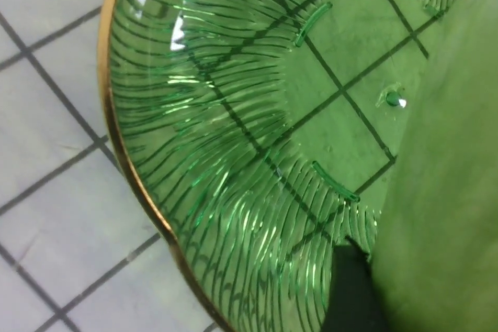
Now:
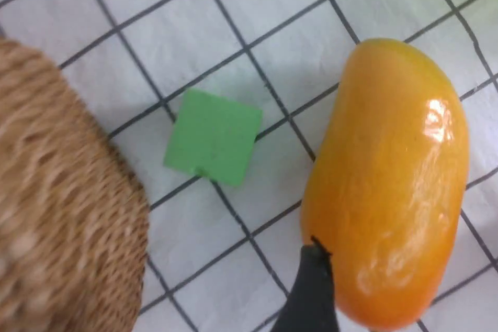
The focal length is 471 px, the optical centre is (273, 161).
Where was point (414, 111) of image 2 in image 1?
out of view
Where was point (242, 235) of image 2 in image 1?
out of view
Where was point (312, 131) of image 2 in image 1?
out of view
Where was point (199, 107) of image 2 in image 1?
out of view
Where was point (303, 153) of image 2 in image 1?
out of view
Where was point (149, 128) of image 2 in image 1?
out of view
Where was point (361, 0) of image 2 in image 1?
out of view
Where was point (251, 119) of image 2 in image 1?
out of view
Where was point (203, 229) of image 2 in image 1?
out of view
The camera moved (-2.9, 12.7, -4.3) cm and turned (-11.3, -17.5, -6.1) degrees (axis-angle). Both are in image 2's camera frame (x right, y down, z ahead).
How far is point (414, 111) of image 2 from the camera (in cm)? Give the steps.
Same point in image 1: out of view, so can't triangulate
Depth by eye ~ 16.4 cm
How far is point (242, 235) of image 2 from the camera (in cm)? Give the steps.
Same point in image 1: out of view, so can't triangulate
Depth by eye ~ 24.7 cm
